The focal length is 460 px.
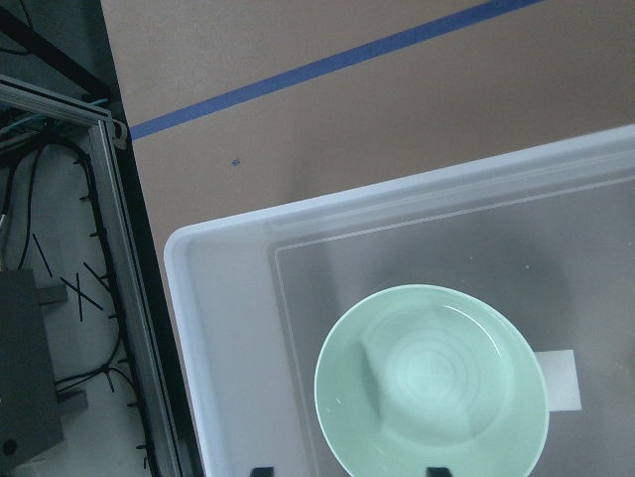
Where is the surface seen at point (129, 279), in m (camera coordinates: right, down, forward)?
(-0.484, 0.099, 1.185)

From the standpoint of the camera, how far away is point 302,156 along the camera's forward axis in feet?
1.011

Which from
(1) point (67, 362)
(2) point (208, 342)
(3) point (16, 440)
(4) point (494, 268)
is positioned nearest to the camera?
(2) point (208, 342)

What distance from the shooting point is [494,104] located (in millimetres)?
273

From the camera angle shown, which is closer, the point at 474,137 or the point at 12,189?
the point at 474,137

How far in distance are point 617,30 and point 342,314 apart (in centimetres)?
22.8

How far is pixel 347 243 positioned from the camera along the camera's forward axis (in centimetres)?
30.0

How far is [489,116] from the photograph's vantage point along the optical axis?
27.5 centimetres

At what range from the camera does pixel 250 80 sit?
12.47 inches

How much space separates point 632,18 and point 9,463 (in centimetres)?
131.5

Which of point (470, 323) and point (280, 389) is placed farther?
point (280, 389)

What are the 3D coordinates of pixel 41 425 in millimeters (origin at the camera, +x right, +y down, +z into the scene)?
(-682, 454, 1131)

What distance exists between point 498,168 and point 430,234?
0.103 meters

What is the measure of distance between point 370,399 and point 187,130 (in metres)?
0.225

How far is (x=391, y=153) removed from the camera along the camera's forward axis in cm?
29.1

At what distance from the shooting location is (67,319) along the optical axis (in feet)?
4.111

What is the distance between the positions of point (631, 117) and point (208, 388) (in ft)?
0.889

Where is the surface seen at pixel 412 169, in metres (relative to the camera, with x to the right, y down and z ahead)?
(0.059, -0.045, 0.288)

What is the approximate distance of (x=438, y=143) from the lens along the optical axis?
0.283m

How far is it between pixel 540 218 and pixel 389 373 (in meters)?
0.131

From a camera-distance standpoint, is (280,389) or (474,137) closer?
(474,137)

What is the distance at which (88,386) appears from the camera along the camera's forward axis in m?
1.244

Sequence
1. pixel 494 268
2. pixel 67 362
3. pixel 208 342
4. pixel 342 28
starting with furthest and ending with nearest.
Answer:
pixel 67 362 → pixel 342 28 → pixel 494 268 → pixel 208 342
